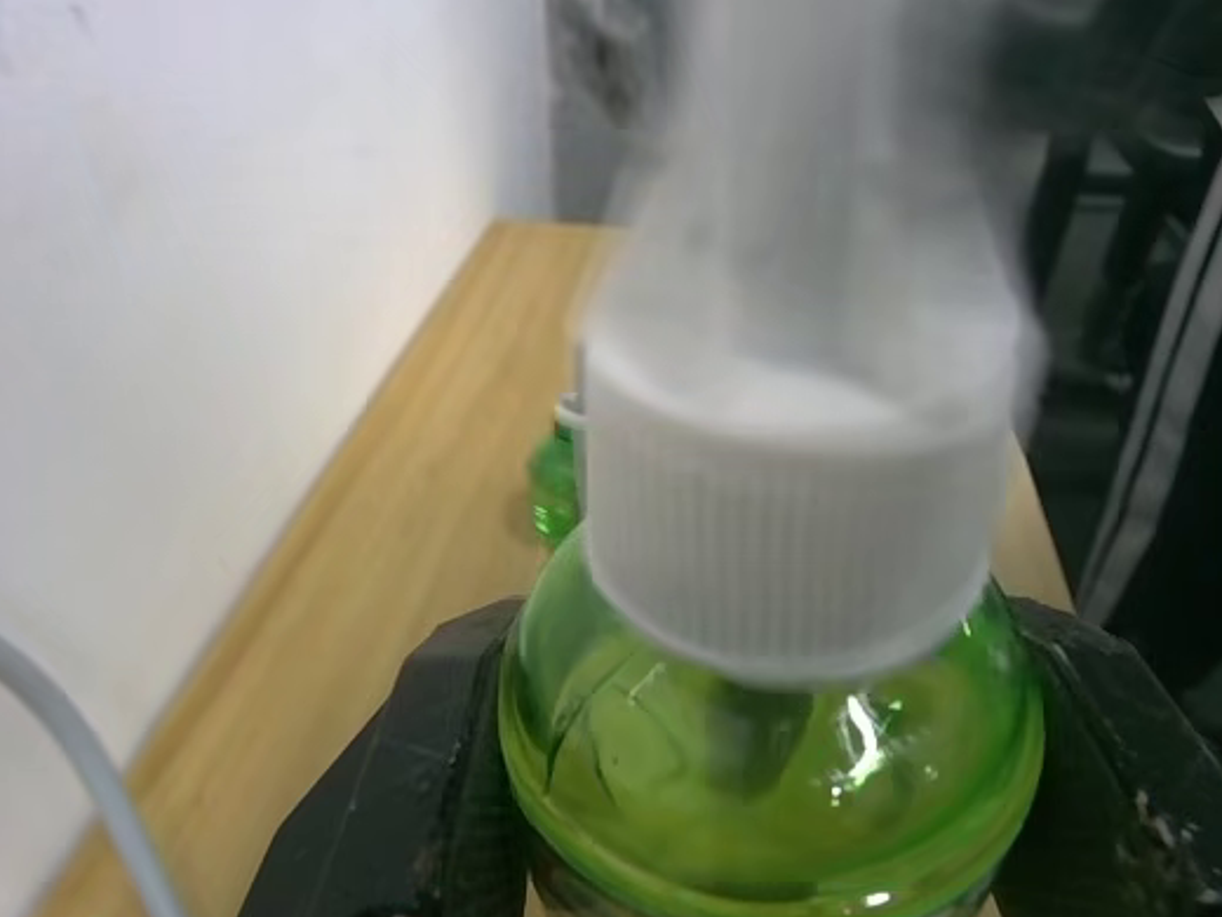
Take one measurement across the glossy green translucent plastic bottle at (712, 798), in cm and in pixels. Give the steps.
Actual size ≈ 3.7 cm
Edge pixels: (508, 770), (1011, 839)
Size in the image = √((1011 − 508)² + (839 − 770)²) = 508 px
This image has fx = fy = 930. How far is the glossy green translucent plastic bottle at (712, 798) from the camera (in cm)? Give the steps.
Distance from the camera = focal length × actual size ÷ size in the image = 930 × 3.7 ÷ 508 = 6.8 cm
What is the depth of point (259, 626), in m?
0.324
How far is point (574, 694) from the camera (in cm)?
6.7
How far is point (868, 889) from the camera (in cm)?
6.3
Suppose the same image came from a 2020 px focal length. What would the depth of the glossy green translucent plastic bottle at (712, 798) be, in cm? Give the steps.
Distance from the camera = focal length × actual size ÷ size in the image = 2020 × 3.7 ÷ 508 = 14.7 cm
